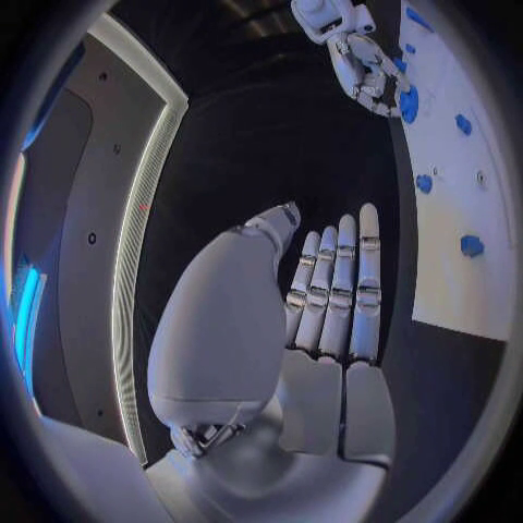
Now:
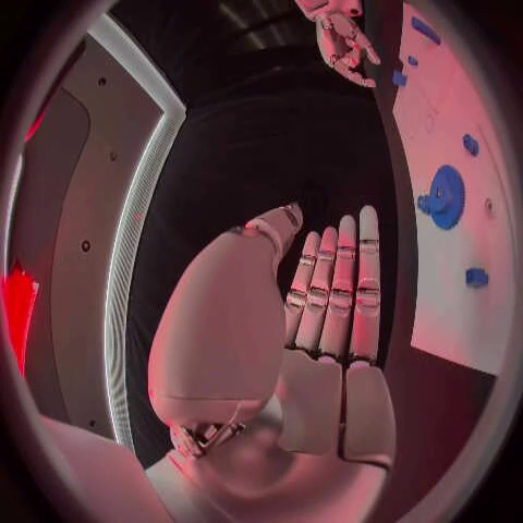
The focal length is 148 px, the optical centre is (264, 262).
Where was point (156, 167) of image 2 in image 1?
[159, 157]
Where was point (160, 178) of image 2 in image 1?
[164, 168]
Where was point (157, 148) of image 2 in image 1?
[160, 139]
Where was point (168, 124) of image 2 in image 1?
[170, 114]
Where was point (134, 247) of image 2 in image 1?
[140, 237]
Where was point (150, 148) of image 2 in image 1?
[153, 139]
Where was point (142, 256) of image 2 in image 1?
[148, 246]
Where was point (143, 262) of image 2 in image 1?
[149, 251]
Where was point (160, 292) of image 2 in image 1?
[167, 280]
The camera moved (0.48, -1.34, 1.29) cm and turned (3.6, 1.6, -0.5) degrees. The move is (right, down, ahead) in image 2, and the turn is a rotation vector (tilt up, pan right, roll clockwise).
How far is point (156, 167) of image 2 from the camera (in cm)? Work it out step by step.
Same point in image 1: (159, 157)
Lens distortion: too large to triangulate
Depth by eye ≈ 94.5 cm
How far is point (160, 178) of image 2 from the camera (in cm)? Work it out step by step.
Same point in image 1: (164, 168)
Lens distortion: too large to triangulate
Depth by eye ≈ 95.4 cm
